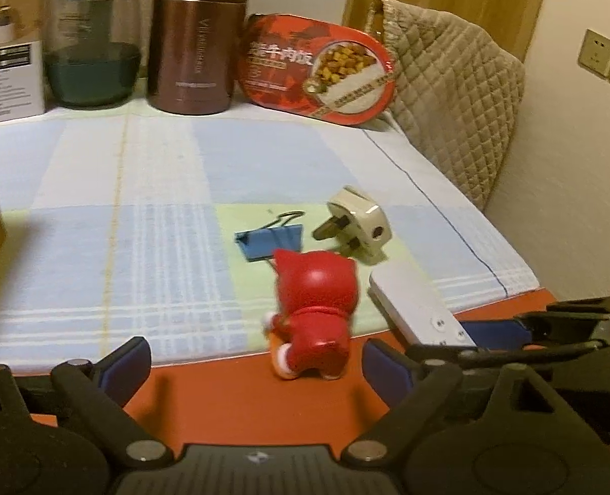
Looking at this photo, what's the depth of the brown flask at (197, 31)? Use cm. A rough figure will do.
35

Which one is less deep in the scene, the point at (321, 113) or the point at (429, 68)?
point at (321, 113)

At what distance from the camera does the point at (18, 367) appear? Use cm. A rough figure will do.
14

What depth does the camera see the point at (317, 90) at? Use cm. A rough figure will do.
46

